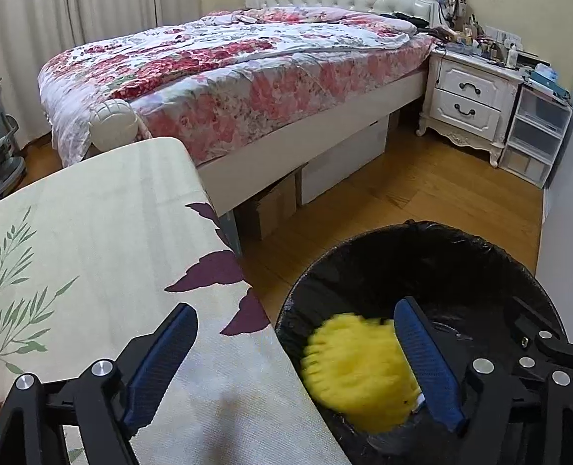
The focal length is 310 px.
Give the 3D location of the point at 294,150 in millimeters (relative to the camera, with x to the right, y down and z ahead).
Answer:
(25, -252, 909)

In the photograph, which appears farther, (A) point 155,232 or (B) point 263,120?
(B) point 263,120

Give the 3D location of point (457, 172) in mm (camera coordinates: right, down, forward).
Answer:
(885, -310, 1376)

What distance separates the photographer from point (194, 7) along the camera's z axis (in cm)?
238.1

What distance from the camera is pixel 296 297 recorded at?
0.792 ft

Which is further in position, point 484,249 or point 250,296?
point 484,249

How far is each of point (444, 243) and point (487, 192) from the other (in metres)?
1.275

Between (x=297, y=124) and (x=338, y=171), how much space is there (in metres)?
0.441

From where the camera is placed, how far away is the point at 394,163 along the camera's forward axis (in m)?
1.422

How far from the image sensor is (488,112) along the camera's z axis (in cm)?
126.1

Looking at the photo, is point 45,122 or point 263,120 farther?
point 45,122

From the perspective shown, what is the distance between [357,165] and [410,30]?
30.78 inches

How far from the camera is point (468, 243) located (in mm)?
277

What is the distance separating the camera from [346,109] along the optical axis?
3.316ft

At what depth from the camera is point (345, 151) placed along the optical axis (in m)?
1.211

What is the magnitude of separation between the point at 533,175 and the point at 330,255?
1716 millimetres

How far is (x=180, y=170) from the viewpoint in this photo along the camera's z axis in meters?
0.265
